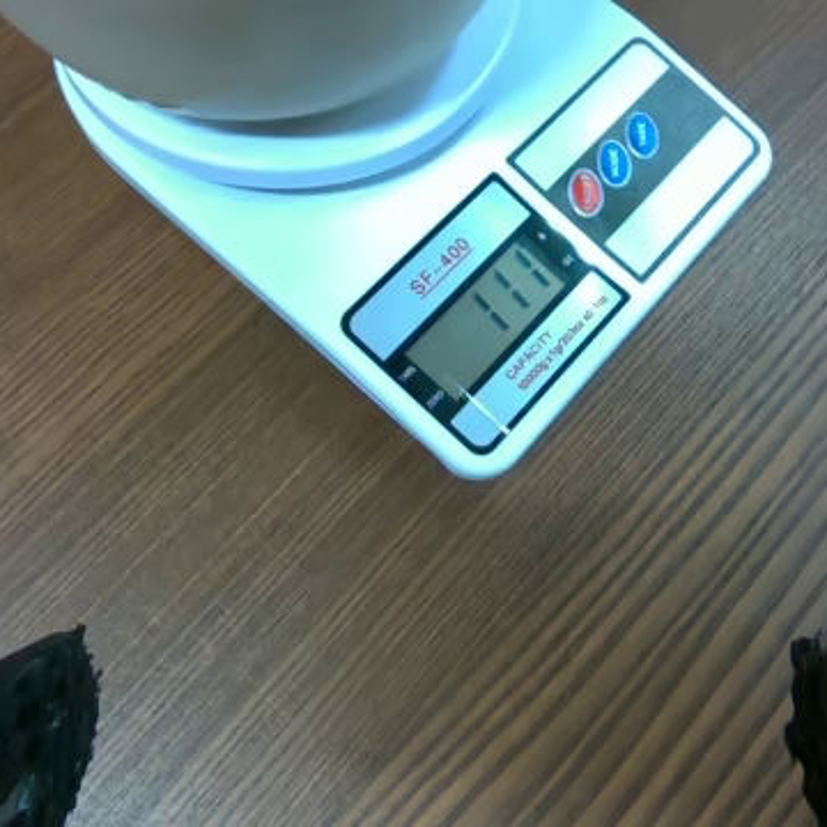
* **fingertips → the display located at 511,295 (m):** 0.14
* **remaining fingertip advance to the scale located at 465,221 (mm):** 150
